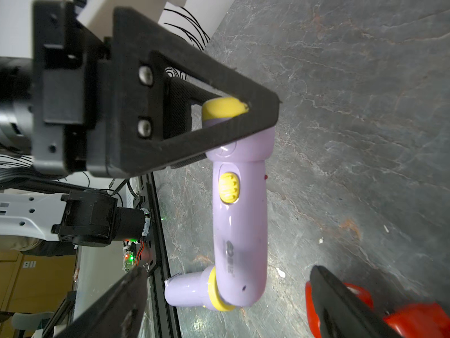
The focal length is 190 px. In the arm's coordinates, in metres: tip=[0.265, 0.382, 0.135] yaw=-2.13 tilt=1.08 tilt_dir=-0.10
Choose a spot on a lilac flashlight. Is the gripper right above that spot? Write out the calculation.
Lilac flashlight: at (240, 219)
Going straight down, the gripper lands at: (260, 274)
Error right in the picture ≈ 0.002 m
Error up in the picture ≈ 0.027 m
Picture right, in the arm's axes = (cos(yaw), sin(yaw)) = (cos(-2.13), sin(-2.13)) = (-0.531, -0.848)
Picture up, in the arm's axes = (-sin(yaw), cos(yaw)) = (0.848, -0.531)
Move = error right · picture right + error up · picture up = 0.002 · (-0.531, -0.848) + 0.027 · (0.848, -0.531) = (0.022, -0.016) m
Target = tip + move = (0.265, 0.382) + (0.022, -0.016) = (0.287, 0.366) m
Distance to move = √(0.022² + (-0.016)²) = 0.027 m
Lined up (within 0.02 m)? 0.027 ≥ 0.02, so no
